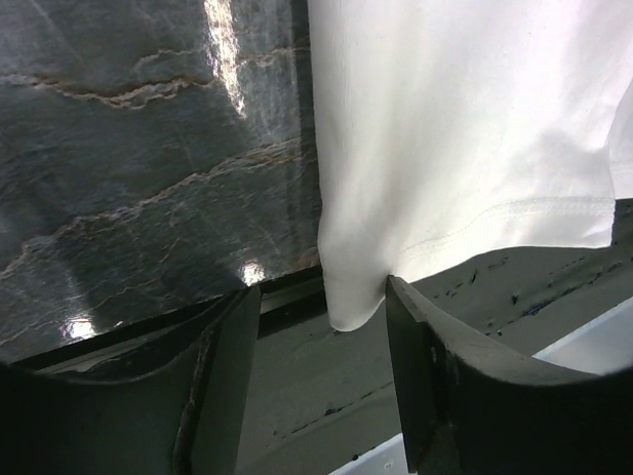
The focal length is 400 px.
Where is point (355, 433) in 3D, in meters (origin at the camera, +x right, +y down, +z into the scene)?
(0.021, 0.104, 0.211)

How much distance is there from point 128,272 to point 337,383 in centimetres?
11.0

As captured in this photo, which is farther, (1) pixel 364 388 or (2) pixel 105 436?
(1) pixel 364 388

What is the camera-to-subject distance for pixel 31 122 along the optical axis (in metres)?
0.084

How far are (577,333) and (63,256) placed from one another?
0.344 m

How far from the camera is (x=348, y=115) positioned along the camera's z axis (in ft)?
0.362

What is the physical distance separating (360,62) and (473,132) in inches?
2.14

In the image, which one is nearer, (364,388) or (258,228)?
(258,228)

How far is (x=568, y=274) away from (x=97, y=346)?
0.260 meters

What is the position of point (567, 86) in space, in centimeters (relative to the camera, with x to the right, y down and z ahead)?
(9.2, -5.5, 14.4)

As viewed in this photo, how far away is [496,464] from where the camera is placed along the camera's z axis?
0.199 ft

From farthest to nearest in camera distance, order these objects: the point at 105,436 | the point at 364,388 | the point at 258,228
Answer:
1. the point at 364,388
2. the point at 258,228
3. the point at 105,436

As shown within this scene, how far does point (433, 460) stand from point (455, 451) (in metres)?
0.017

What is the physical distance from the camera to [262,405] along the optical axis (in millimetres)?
165

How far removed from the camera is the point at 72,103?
0.086 m

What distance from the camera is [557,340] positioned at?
0.291 m

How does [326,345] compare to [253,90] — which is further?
[326,345]

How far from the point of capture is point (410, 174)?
13.2 centimetres

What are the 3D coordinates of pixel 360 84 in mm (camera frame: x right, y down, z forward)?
(12, -41, 107)

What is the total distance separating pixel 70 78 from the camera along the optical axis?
0.083 m

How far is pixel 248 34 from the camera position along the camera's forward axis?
9.6 centimetres

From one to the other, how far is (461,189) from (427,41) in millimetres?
56

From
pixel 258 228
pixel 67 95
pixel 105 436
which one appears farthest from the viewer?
pixel 258 228
